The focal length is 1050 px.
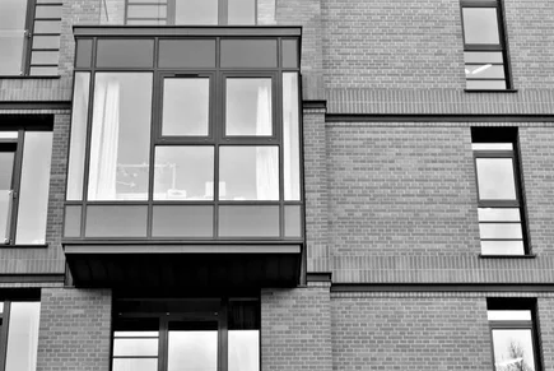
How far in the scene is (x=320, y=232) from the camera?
16091mm

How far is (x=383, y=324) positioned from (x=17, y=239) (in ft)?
18.9

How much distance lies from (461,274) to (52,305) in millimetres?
6186

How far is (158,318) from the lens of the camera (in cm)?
1571

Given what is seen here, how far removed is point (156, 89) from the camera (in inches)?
628

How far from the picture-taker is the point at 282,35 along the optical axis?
16.4m

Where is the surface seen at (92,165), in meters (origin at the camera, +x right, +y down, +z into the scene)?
(-2.72, -0.30, 15.47)

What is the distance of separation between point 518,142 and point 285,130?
4.07m

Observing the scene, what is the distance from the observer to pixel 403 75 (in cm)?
1754

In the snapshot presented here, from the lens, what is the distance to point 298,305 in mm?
15498

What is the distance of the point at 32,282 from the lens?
15.6m

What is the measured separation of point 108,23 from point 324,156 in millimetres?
4035

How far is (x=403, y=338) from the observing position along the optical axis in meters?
15.7

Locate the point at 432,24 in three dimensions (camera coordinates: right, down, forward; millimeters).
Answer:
(2652, -2738, 18019)

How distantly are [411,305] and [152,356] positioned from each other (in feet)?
13.1

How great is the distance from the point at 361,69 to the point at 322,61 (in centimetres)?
65

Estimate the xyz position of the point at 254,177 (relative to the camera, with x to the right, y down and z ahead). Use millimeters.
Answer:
(-336, -112, 15393)

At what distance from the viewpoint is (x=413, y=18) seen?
1805 centimetres
